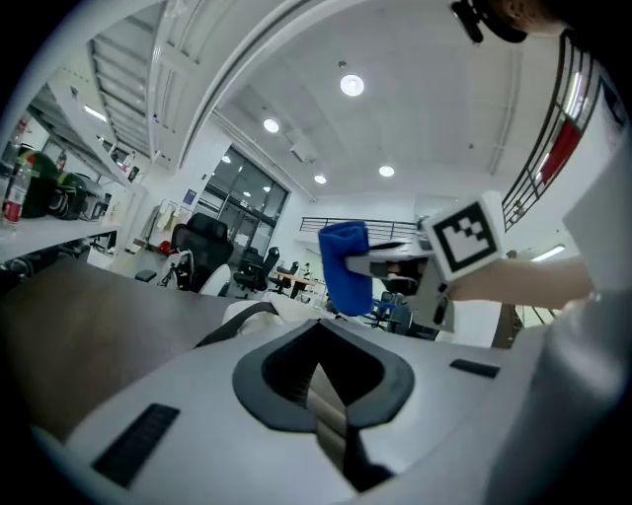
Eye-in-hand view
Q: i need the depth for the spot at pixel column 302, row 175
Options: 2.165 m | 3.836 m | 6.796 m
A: 6.796 m
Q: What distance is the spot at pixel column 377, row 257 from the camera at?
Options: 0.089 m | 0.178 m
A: 0.178 m
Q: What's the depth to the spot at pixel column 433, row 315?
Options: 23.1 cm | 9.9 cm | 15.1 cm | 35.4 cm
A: 15.1 cm
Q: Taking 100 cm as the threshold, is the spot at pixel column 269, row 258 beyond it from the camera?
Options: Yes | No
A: Yes
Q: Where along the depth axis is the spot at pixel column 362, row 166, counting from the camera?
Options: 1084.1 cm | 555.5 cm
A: 555.5 cm
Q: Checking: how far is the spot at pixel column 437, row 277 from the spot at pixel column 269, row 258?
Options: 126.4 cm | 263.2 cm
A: 263.2 cm
